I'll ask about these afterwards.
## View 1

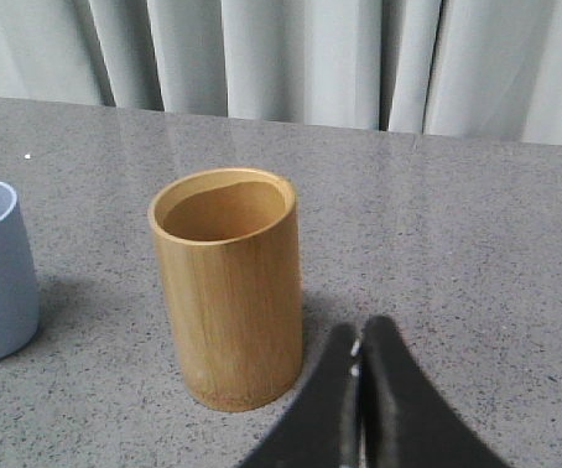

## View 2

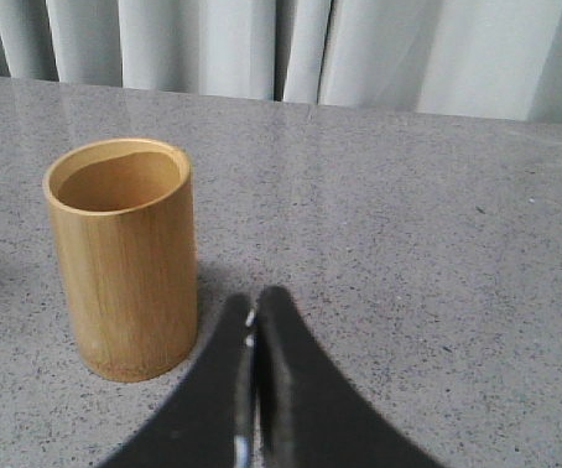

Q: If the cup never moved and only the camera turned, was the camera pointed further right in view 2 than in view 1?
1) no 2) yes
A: 2) yes
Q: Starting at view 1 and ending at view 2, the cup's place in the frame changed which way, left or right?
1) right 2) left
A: 2) left
